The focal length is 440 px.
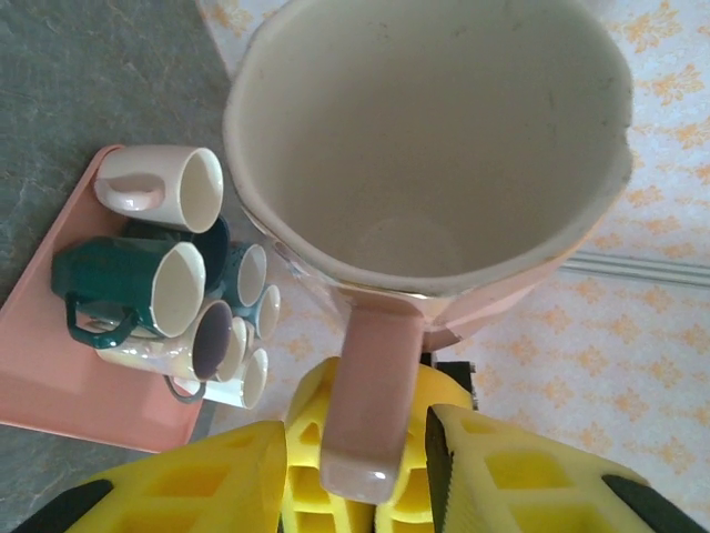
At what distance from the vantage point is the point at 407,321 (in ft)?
0.276

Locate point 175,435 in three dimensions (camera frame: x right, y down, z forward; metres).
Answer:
(-0.252, 0.244, 0.628)

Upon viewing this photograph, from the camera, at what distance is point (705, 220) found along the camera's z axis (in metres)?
0.719

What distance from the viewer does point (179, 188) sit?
1.240ft

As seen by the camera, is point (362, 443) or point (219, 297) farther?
point (219, 297)

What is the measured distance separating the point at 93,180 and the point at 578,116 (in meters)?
0.429

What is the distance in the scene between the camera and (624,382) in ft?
2.579

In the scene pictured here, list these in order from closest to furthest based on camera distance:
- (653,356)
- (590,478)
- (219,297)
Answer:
1. (590,478)
2. (219,297)
3. (653,356)

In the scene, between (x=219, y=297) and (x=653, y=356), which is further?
(x=653, y=356)

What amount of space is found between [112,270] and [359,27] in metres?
0.328

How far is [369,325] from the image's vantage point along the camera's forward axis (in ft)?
0.277

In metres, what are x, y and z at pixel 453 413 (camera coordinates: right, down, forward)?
(0.020, 0.028, 0.085)

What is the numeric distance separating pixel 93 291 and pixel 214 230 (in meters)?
0.170

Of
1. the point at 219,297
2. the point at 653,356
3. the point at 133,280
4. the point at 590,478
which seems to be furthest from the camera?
the point at 653,356

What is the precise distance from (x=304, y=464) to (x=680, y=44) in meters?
0.603

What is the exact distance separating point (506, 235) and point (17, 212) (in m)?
0.386

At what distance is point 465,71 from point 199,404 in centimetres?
66.5

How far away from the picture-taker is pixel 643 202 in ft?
2.336

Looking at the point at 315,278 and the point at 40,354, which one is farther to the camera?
the point at 40,354

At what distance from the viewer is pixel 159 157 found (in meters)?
0.391

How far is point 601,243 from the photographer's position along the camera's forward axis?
0.839 metres

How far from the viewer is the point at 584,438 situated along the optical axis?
0.755 m

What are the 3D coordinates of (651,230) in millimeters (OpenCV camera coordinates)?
(540, -66, 772)
